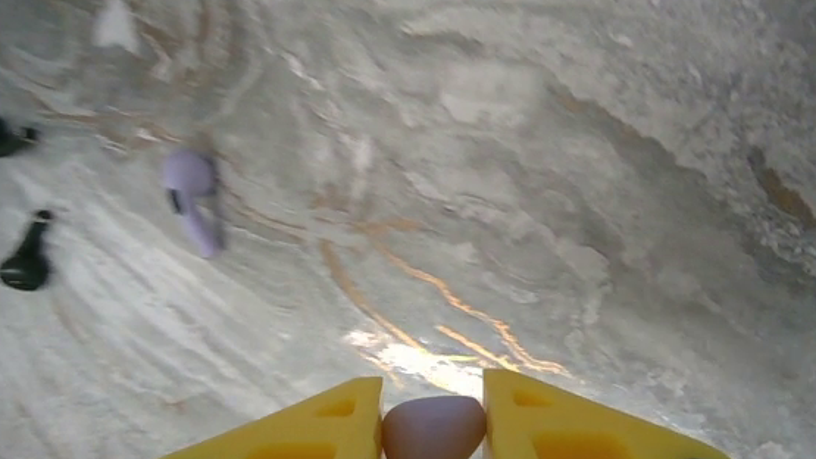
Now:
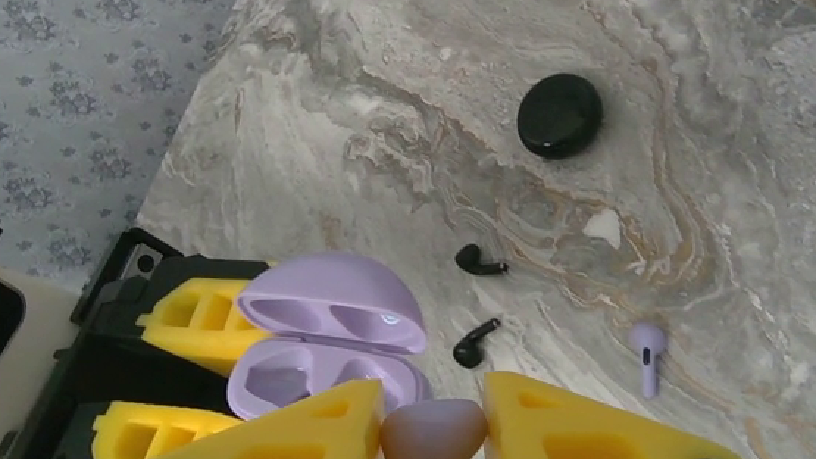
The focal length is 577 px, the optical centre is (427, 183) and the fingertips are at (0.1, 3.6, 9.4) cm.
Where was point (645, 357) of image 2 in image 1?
[174, 202]
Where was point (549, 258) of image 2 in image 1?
[73, 99]
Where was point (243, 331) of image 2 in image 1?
out of view
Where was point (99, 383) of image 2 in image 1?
out of view
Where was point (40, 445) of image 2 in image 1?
out of view
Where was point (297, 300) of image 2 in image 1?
out of view
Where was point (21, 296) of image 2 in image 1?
out of view
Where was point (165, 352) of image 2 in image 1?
out of view
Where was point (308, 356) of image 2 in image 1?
out of view
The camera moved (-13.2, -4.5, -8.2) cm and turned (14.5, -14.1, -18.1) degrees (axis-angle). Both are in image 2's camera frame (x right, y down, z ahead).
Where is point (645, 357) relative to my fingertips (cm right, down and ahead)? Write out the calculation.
Match in image 1: (174, 202)
Lens distortion: small
Corrected for the turn = (174, 202) rotated by (-14.5, 14.1, 18.1) degrees = (308, 288)
Disparity in x = 308 − 645 = -337 px
Pixels from centre = 308 − 427 = -119 px
Depth = (focal length × move right − pixels from centre × move ahead) / disparity = (577 × (-13.2) − (-119) × (-8.2)) / (-337) = (-7616.4 − 975.8) / (-337) = -8592.2 / (-337) = 25.5 cm
Right of the camera = (x − centre x) × depth / focal length = (645 − 427) × 25.5 / 577 = 9.6 cm
Down from the camera = (y − centre y) × depth / focal length = (357 − 183) × 25.5 / 577 = 7.7 cm
Offset = (right, down, depth) − fingertips = (9.6, 7.7, 25.5) − (0.1, 3.6, 9.4) = (9.5, 4.1, 16.1) cm
Between the fingers? no
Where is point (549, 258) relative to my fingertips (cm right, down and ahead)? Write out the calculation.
Match in image 1: (73, 99)
Lens distortion: small
Corrected for the turn = (73, 99) rotated by (-14.5, 14.1, 18.1) degrees = (265, 173)
Disparity in x = 265 − 549 = -284 px
Pixels from centre = 265 − 427 = -162 px
Depth = (focal length × move right − pixels from centre × move ahead) / disparity = (577 × (-13.2) − (-162) × (-8.2)) / (-284) = (-7616.4 − 1328.4) / (-284) = -8944.8 / (-284) = 31.5 cm
Right of the camera = (x − centre x) × depth / focal length = (549 − 427) × 31.5 / 577 = 6.7 cm
Down from the camera = (y − centre y) × depth / focal length = (258 − 183) × 31.5 / 577 = 4.1 cm
Offset = (right, down, depth) − fingertips = (6.7, 4.1, 31.5) − (0.1, 3.6, 9.4) = (6.6, 0.5, 22.1) cm
Between the fingers? no
